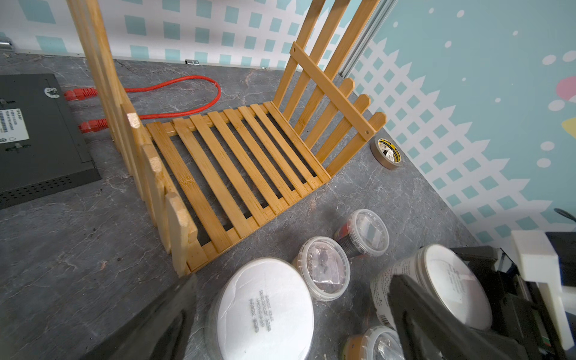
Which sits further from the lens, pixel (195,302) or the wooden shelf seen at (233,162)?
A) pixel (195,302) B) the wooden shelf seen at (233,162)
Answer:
B) the wooden shelf seen at (233,162)
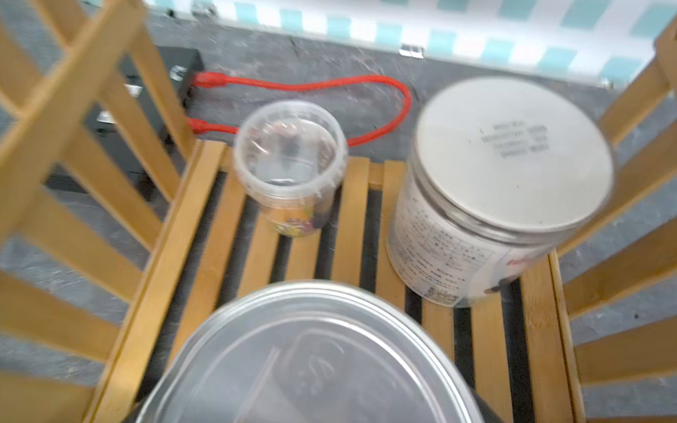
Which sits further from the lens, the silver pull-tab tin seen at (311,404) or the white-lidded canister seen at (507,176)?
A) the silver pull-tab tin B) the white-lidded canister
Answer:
B) the white-lidded canister
